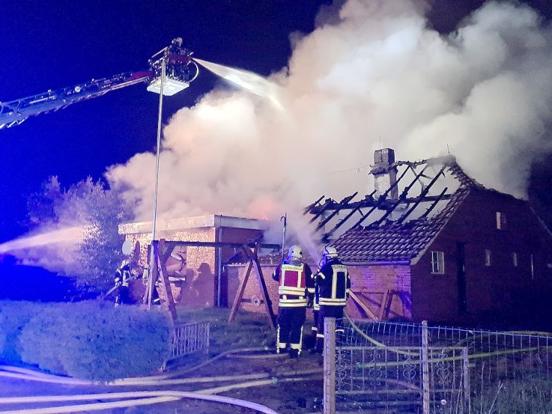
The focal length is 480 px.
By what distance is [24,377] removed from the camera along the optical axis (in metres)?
7.28

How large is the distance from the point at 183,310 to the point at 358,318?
5.80 metres

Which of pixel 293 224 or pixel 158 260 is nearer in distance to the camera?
pixel 158 260

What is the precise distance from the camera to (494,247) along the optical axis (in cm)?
1648

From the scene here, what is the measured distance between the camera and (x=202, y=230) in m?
17.9

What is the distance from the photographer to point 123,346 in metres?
7.26

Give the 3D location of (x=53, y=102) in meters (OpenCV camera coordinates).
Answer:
(-8.69, -4.10, 19.16)

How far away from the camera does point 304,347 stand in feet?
31.5

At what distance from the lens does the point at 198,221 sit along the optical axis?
1782 cm

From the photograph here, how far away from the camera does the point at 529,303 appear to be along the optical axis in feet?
58.0

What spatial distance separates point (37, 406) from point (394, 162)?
15879mm

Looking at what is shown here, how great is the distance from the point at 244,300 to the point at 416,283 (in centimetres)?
632

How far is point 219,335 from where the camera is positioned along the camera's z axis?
37.0 feet

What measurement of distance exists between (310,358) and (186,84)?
41.4 feet

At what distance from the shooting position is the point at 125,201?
73.1 ft

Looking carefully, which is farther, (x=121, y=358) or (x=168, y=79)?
(x=168, y=79)

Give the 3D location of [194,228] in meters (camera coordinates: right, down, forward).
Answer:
(-3.05, 0.82, 18.23)

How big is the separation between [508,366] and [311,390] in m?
3.95

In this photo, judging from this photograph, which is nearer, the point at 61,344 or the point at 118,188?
the point at 61,344

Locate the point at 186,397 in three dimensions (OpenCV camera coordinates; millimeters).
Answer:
(-1148, 2445, 6235)

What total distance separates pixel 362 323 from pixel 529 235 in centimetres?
977

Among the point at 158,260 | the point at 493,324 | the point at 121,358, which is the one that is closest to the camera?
the point at 121,358

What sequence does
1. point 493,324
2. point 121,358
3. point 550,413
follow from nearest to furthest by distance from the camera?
point 550,413 → point 121,358 → point 493,324
